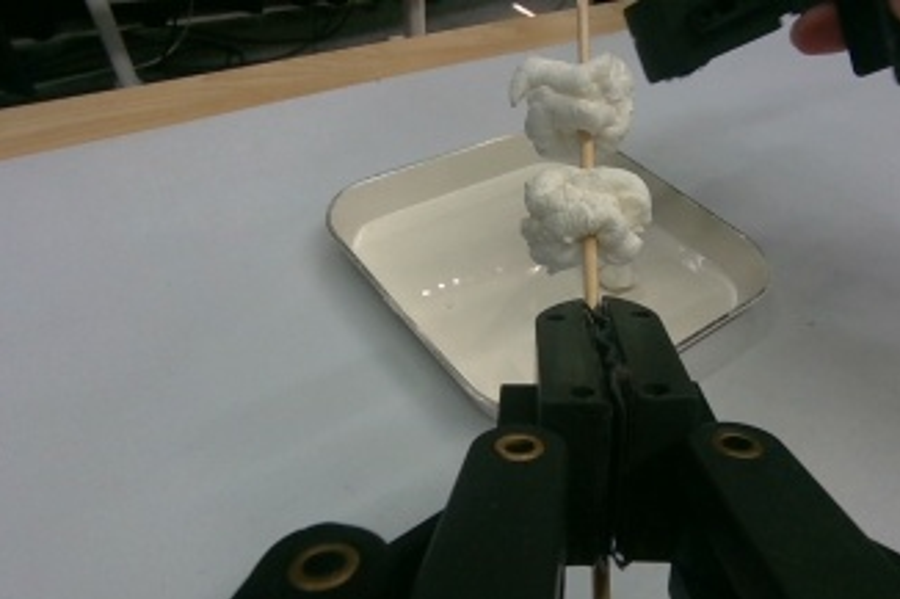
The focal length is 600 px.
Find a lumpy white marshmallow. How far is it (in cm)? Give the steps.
Position in the image: (578, 95)
Endpoints: (528, 109), (630, 109)
Size in the image = 630 - 528 = 102 px
Actual size ≈ 1.8 cm
Depth = focal length × actual size / size in the image = 600 × 1.8 / 102 = 10.6 cm
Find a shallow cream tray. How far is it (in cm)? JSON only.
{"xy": [423, 222], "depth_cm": 28.1}
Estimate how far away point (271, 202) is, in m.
0.28
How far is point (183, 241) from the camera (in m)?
0.26
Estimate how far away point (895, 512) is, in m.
0.20
